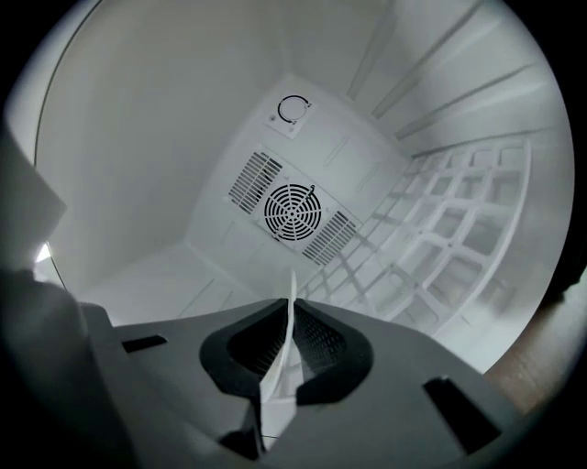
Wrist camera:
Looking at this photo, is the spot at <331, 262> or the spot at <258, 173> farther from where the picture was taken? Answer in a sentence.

From the camera's viewpoint, the farther of the spot at <331, 262> and the spot at <258, 173> is the spot at <331, 262>.

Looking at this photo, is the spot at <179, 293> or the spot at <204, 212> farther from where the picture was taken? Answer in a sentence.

From the camera's viewpoint, the farther of the spot at <179, 293> and the spot at <204, 212> is the spot at <204, 212>.

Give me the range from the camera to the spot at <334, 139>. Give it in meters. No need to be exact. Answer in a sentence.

The camera sees the spot at <334, 139> at a depth of 0.17 m.

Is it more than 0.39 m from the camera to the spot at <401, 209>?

no

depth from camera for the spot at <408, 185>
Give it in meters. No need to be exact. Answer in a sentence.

The spot at <408, 185> is at a depth of 0.17 m.

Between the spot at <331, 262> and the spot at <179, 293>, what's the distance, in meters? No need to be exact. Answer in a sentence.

The segment joining the spot at <331, 262> and the spot at <179, 293> has a length of 0.24 m.

